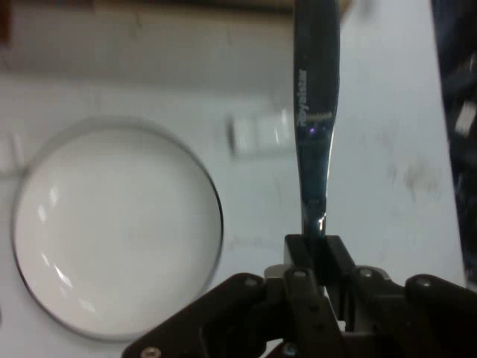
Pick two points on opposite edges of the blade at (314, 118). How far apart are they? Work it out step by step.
Real span ≈ 1.5 cm
Edges: (294, 118), (335, 118)
Span in the image = 335 − 294 = 41 px
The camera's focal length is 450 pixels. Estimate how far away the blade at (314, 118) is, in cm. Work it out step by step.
Depth = focal length × real span / span in the image = 450 × 1.5 / 41 = 16.5 cm
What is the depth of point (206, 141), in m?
0.42
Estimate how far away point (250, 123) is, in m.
0.41
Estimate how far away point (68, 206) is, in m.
0.41
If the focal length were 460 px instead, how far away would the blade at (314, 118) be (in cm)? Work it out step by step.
Depth = focal length × real span / span in the image = 460 × 1.5 / 41 = 16.8 cm
